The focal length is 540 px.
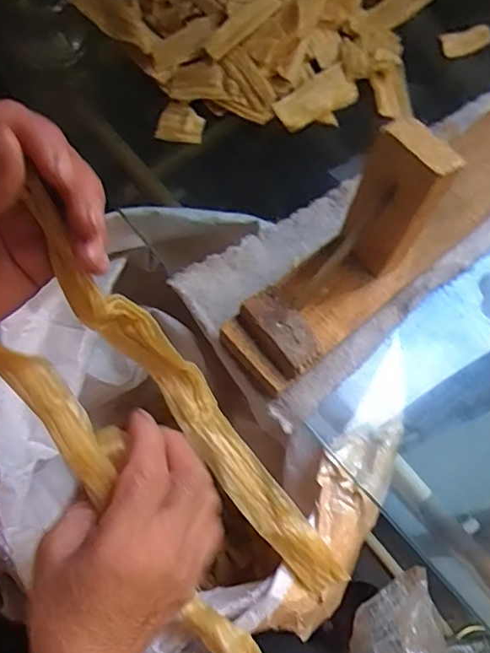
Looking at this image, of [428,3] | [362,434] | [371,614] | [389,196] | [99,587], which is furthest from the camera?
[428,3]

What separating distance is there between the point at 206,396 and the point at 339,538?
0.432 feet

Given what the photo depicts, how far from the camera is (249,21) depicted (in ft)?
1.46

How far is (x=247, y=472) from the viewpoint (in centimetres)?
33.5

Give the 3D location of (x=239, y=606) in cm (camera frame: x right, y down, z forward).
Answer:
(-0.3, 18.1, 33.2)

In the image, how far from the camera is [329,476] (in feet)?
1.18

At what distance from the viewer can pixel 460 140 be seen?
436 millimetres

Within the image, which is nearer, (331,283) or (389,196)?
(389,196)

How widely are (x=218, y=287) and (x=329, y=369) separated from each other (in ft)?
0.32

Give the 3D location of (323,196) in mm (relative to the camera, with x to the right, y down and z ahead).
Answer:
(57, -94, 431)

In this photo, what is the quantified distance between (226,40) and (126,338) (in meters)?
0.27

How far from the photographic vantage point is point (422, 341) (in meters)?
0.40

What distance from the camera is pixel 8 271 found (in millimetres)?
266

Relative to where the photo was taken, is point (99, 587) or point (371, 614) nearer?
point (99, 587)

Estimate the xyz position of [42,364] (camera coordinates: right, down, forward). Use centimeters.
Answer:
(-9.7, 1.9, 25.4)

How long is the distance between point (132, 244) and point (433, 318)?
0.24 meters

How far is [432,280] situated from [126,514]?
0.919ft

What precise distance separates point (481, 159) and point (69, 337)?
0.34 meters

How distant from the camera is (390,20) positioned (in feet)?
1.65

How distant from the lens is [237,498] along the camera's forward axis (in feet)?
1.09

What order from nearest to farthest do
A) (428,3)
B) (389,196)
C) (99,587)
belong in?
(99,587), (389,196), (428,3)

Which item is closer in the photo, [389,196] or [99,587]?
[99,587]

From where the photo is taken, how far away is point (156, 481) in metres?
0.26
